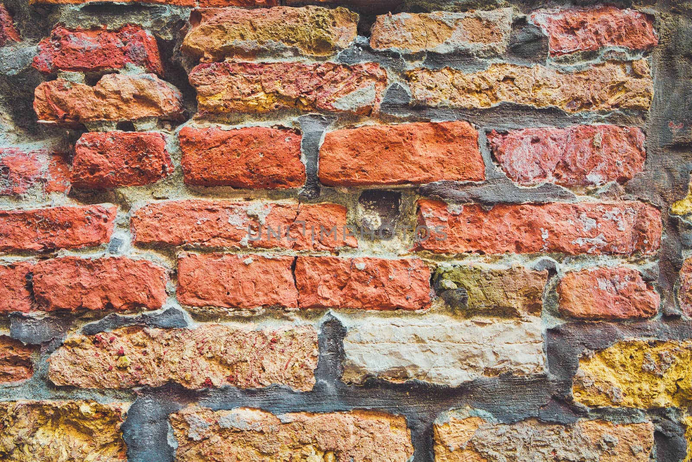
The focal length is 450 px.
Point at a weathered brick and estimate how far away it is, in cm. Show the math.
Pixel: (190, 357)
Edge pixels: (50, 361), (316, 355)
Span in the image = sqrt((316 - 50)^2 + (361 - 355)^2) = 266 px
True span: about 25.0 cm
Depth = focal length * true span / span in the image = 450 * 25.0 / 266 = 42.3 cm
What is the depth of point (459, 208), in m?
0.436
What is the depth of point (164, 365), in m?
0.427
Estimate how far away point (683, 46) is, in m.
0.453
